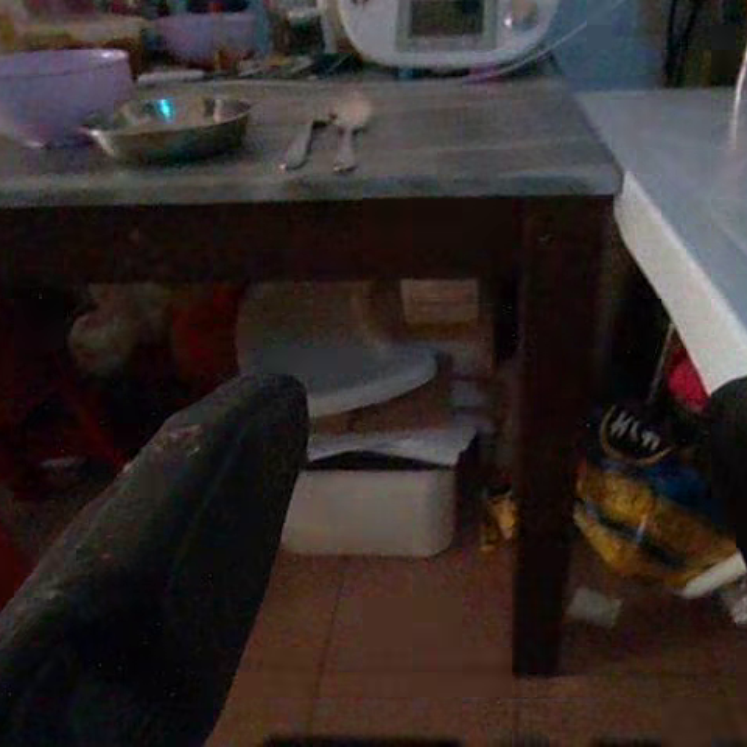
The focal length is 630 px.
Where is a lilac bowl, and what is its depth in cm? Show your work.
Location: (193, 38)
Opposite edges: (164, 41), (254, 38)
Span in pixels = √((254 − 164)² + (41 − 38)²) = 90 px
Physical span ≈ 13.4 cm
Depth = focal length × physical span / span in pixels = 630 × 13.4 / 90 = 93.8 cm
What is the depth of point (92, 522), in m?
0.062
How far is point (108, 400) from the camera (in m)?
1.032
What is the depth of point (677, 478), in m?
0.847
